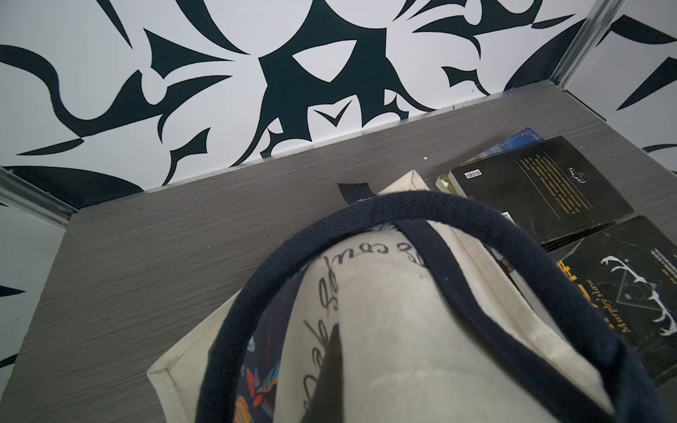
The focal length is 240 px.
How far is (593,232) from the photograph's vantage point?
13.25 inches

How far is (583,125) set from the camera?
1.672 feet

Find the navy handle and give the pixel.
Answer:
(366, 216)

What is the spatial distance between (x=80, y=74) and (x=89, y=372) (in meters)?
0.40

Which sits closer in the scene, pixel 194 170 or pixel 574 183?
pixel 574 183

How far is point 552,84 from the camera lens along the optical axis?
1.940 ft

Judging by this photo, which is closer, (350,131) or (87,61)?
(87,61)

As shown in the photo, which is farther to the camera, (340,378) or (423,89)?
(423,89)

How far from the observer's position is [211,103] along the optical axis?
0.43m

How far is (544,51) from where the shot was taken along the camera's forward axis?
0.56 metres

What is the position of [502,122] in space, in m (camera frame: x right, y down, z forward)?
(0.354, -0.172, 0.531)

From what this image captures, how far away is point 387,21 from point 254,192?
1.261 feet

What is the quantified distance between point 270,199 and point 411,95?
37.9 cm

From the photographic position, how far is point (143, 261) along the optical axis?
40.9 centimetres

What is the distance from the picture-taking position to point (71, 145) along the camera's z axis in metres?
0.41

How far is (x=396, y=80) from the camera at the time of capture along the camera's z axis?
0.50 m

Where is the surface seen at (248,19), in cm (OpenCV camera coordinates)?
(-14.7, -26.2, 35.9)

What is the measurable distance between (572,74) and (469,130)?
0.34 m
